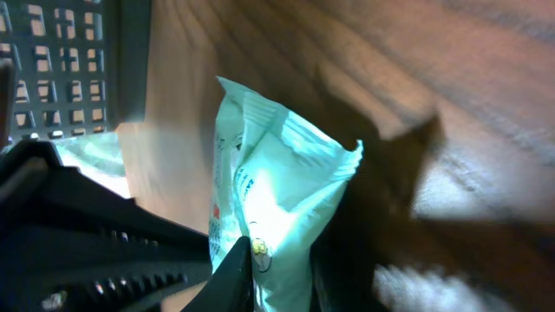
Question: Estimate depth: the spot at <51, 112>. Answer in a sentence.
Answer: I'd say 11.9 in.

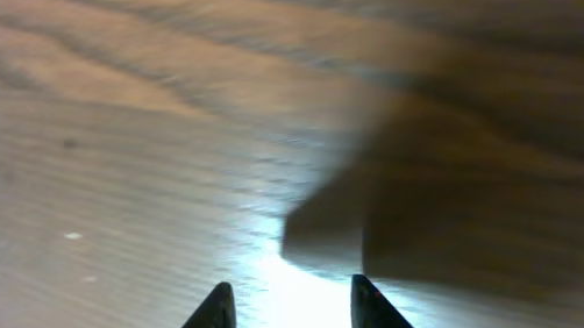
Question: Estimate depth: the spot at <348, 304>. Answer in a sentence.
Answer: I'd say 4.2 in.

